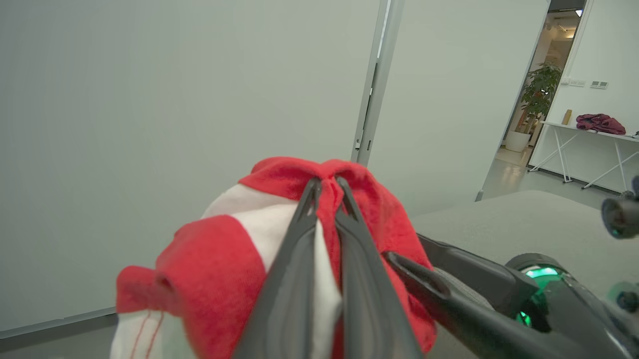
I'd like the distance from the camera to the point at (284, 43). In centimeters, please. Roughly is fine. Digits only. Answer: 54
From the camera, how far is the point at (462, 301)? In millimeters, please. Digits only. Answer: 89
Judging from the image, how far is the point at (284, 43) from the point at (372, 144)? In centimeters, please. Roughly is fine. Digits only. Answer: 42
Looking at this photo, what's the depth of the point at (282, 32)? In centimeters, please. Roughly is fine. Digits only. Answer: 53
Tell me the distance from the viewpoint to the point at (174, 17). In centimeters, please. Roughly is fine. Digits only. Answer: 42
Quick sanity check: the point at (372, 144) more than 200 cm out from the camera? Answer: No
